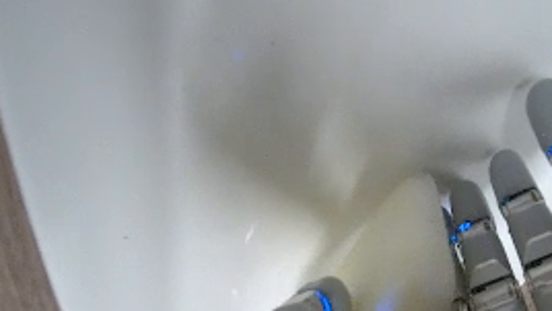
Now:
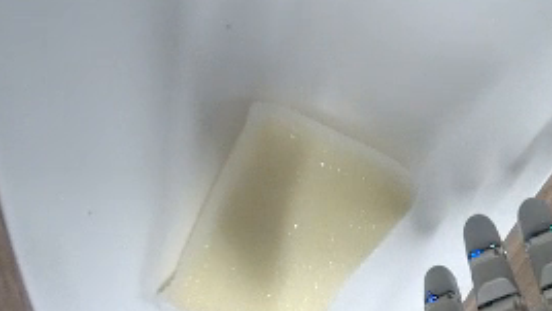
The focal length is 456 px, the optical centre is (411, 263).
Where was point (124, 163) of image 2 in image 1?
[161, 189]
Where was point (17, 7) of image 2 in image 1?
[46, 36]
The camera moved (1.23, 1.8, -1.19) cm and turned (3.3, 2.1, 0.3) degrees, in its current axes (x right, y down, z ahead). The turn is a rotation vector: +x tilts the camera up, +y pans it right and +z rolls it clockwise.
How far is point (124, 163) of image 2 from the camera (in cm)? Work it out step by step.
Same point in image 1: (161, 189)
Lens distortion: small, but non-square pixels can throw off triangulation
Depth ≈ 15.2 cm
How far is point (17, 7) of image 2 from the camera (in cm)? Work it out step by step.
Same point in image 1: (46, 36)
Lens distortion: small, but non-square pixels can throw off triangulation
Depth ≈ 11.1 cm
